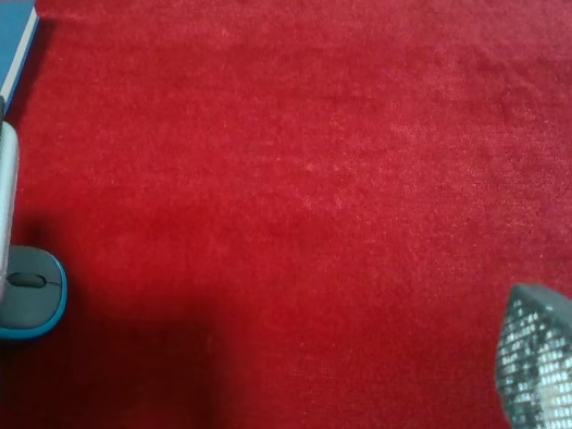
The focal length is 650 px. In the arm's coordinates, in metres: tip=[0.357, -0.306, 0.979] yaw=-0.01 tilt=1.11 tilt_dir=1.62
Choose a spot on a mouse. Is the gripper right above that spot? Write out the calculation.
Mouse: pixel (34, 304)
Going straight down, the gripper lands: below the picture
Offset right in the picture: about -0.130 m
Offset up in the picture: about 0.130 m
Picture right, in the arm's axes = (cos(yaw), sin(yaw)) = (cos(-0.01), sin(-0.01)) = (1.000, -0.010)
Picture up, in the arm's axes = (-sin(yaw), cos(yaw)) = (0.010, 1.000)
Move = offset right * picture right + offset up * picture up = -0.130 * (1.000, -0.010) + 0.130 * (0.010, 1.000) = (-0.129, 0.131) m
New position = tip + move = (0.357, -0.306) + (-0.129, 0.131) = (0.228, -0.175) m
Distance to move = sqrt((-0.129)^2 + 0.131^2) = 0.184 m
Lined up (within 0.02 m)? 0.184 >= 0.02, so no
